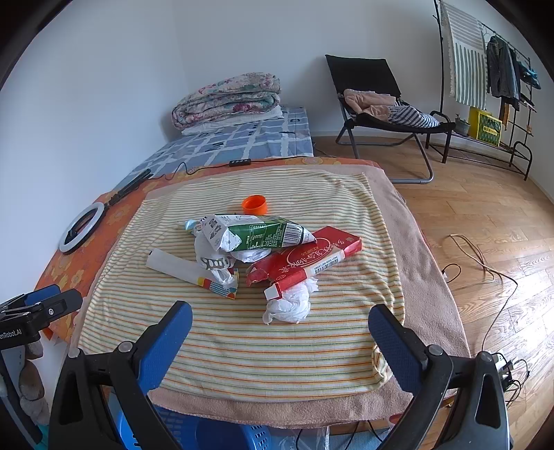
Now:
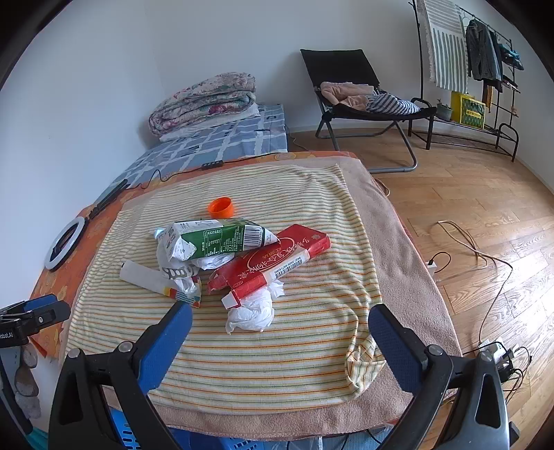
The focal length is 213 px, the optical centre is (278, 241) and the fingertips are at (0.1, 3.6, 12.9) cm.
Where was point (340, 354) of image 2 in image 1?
[367, 347]
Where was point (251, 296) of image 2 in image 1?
[291, 289]
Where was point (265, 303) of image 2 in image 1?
[304, 296]
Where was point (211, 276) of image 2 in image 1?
[248, 269]
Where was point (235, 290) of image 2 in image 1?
[278, 283]
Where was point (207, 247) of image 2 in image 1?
[251, 241]
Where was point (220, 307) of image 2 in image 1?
[256, 299]
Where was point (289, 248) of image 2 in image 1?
[326, 248]
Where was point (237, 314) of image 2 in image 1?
[278, 305]
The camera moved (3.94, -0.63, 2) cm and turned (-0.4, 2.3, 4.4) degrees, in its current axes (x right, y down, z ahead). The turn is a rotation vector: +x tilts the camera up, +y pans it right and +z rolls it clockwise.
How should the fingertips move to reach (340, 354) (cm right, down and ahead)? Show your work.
Match in image 1: (367, 347)
Lens distortion: too large to triangulate
Estimated depth ~ 20.1 cm
Right of the camera ~ 6.7 cm
Down from the camera ~ 12.3 cm
Offset = (right, down, depth) - fingertips = (6.7, 12.3, 20.1) - (0.1, 3.6, 12.9) = (6.6, 8.7, 7.2) cm
Between the fingers? no
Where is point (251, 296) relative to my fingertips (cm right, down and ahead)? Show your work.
Match in image 1: (291, 289)
Lens distortion: small
Without the rotation = (291, 289) rotated by (0.4, -2.3, -4.4) degrees = (286, 287)
Shift in x = 286 - 251 = 35 px
Pixels from centre = 286 - 278 = 8 px
Depth = (focal length * move right - pixels from centre * move ahead) / shift = (213 * 3.94 - 8 * 2) / 35 = (839.22 - 16) / 35 = 823.22 / 35 = 23.5 cm
Right of the camera = (x - centre x) * depth / focal length = (251 - 278) * 23.5 / 213 = -3.0 cm
Down from the camera = (y - centre y) * depth / focal length = (296 - 241) * 23.5 / 213 = 6.1 cm
Offset = (right, down, depth) - fingertips = (-3.0, 6.1, 23.5) - (0.1, 3.6, 12.9) = (-3.1, 2.5, 10.6) cm
Between the fingers? no
